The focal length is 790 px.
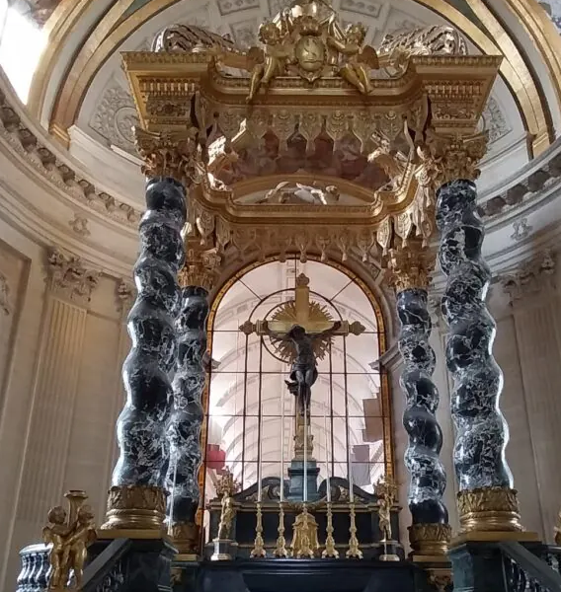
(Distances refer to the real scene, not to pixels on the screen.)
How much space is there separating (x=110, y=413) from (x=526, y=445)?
595 cm

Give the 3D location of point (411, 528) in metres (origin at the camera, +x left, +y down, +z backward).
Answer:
(-1.53, 2.68, -9.34)

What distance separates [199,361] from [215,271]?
1478 millimetres

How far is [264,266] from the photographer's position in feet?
50.6

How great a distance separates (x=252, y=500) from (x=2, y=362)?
3830mm

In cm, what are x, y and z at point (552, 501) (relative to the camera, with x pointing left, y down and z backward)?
(-360, 270, -1054)

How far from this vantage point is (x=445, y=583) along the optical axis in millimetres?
8890

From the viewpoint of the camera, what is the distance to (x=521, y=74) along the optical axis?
12.6 metres

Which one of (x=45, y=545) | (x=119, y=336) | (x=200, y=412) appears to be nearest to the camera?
(x=45, y=545)

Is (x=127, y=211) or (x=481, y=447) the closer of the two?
(x=481, y=447)

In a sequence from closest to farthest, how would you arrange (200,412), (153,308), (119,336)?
1. (153,308)
2. (200,412)
3. (119,336)

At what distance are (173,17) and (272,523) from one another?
8.56m

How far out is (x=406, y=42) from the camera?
9702 millimetres

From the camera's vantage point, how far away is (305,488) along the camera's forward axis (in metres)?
10.9

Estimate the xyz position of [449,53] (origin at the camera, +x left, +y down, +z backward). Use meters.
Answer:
(-2.03, -2.91, -9.20)

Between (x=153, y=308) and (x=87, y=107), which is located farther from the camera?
(x=87, y=107)

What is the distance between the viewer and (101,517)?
11.5 meters

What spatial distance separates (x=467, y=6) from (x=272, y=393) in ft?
34.9

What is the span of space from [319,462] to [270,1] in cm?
824

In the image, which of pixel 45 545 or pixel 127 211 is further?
pixel 127 211

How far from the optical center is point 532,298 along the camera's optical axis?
11560mm

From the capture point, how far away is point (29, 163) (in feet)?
36.3

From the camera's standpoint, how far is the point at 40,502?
10.5 metres
